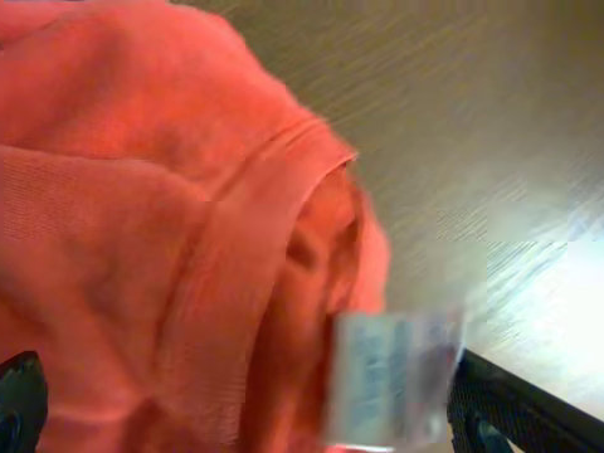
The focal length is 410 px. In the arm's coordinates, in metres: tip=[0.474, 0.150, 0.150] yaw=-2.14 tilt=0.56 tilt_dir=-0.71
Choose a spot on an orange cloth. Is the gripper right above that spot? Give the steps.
Orange cloth: at (107, 201)
Going straight down, the gripper lands at: (229, 328)
Gap right in the picture ≈ -0.048 m
Gap up in the picture ≈ 0.050 m
Picture right, in the arm's axes = (cos(yaw), sin(yaw)) = (cos(-2.14), sin(-2.14)) = (-0.539, -0.842)
Picture up, in the arm's axes = (-sin(yaw), cos(yaw)) = (0.842, -0.539)
Move = gap right × picture right + gap up × picture up = -0.048 × (-0.539, -0.842) + 0.050 × (0.842, -0.539) = (0.068, 0.013) m
Goal = tip + move = (0.474, 0.150) + (0.068, 0.013) = (0.542, 0.163) m
Distance to move = √(0.068² + 0.013²) = 0.069 m
Lined up (within 0.02 m)? 0.069 ≥ 0.02, so no
